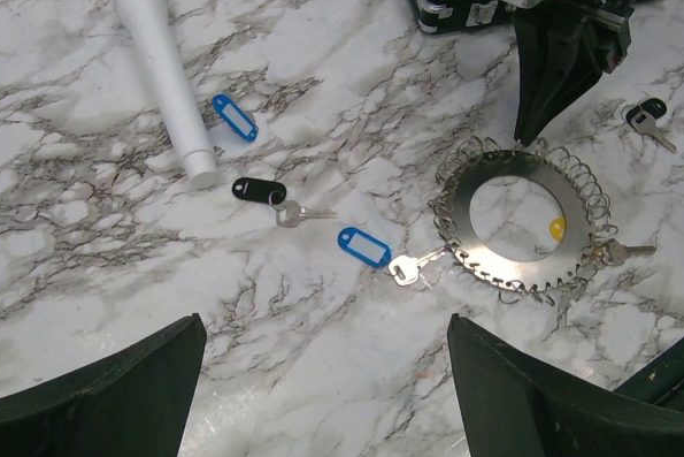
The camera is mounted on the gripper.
| required lateral move for the yellow tag @ (x=556, y=228) | right |
| the small key @ (x=404, y=268) approach-axis distance ahead of gripper | 16.3 cm |
| remaining stroke from the jaw tips to the yellow tag @ (x=556, y=228) | 20.4 cm |
| the black-tagged key @ (x=253, y=190) along-axis offset from the jaw tips | 22.4 cm |
| fingertip plane to the blue tag @ (x=355, y=242) | 18.2 cm |
| left/right shift for the blue tag @ (x=355, y=242) | 1.6 cm right |
| the black-tagged key @ (x=253, y=190) left-right relation to gripper | left |
| end effector lateral offset to the small key @ (x=404, y=268) | 5.6 cm right |
